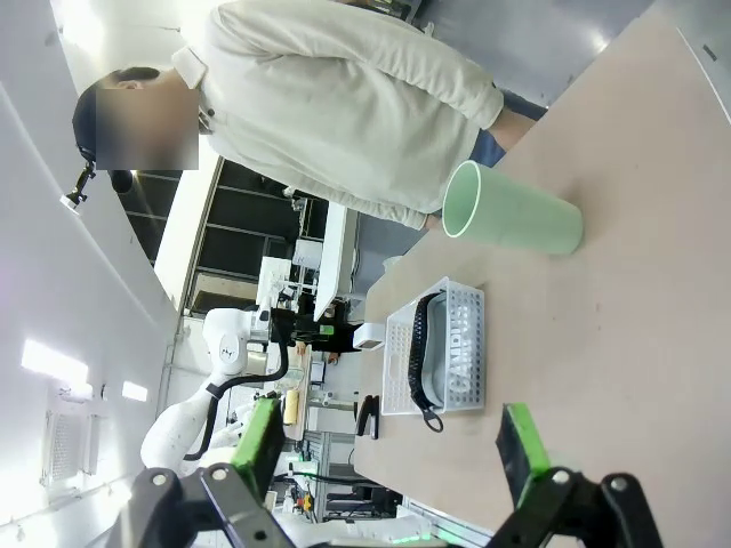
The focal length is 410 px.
* **point x=324, y=62 depth value:** 0.67m
* **point x=94, y=522 to point x=11, y=235 depth separation:** 0.65m
* **point x=634, y=168 z distance from camera:** 0.37m
